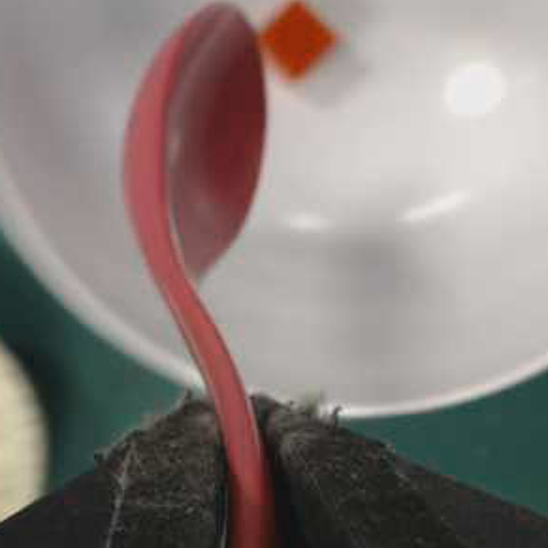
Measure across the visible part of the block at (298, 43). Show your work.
True size: about 1.4 cm
Edge pixels: (274, 19), (318, 63)
Size in the image = sqrt((318 - 274)^2 + (63 - 19)^2) = 62 px
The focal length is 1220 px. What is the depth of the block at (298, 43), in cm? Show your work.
Depth = focal length * true size / size in the image = 1220 * 1.4 / 62 = 27.5 cm
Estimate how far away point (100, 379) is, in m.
0.31
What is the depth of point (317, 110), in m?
0.29
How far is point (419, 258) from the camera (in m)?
0.28
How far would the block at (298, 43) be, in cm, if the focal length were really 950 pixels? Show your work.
Depth = focal length * true size / size in the image = 950 * 1.4 / 62 = 21.5 cm
